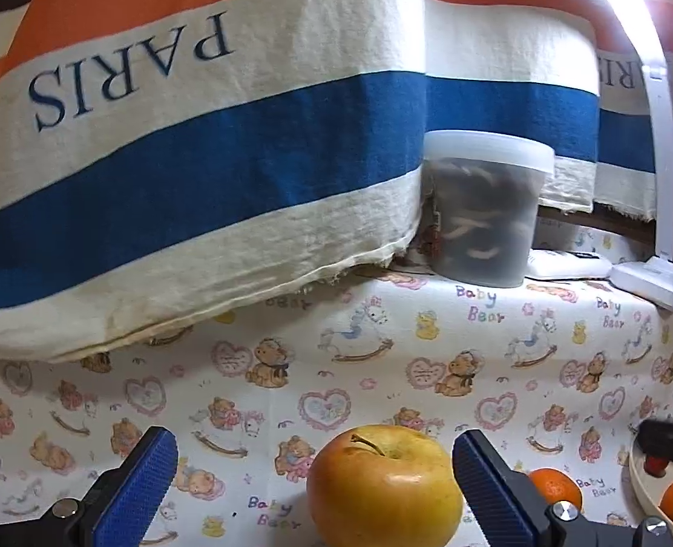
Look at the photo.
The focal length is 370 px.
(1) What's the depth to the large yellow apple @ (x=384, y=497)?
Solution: I'd estimate 6.0 in.
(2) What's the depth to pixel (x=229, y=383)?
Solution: I'd estimate 9.5 in.
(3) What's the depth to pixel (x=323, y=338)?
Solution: I'd estimate 9.3 in.
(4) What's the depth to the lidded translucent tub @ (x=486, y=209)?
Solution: I'd estimate 9.6 in.
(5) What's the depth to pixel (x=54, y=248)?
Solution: I'd estimate 6.6 in.
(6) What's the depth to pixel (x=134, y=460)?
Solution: I'd estimate 3.2 in.
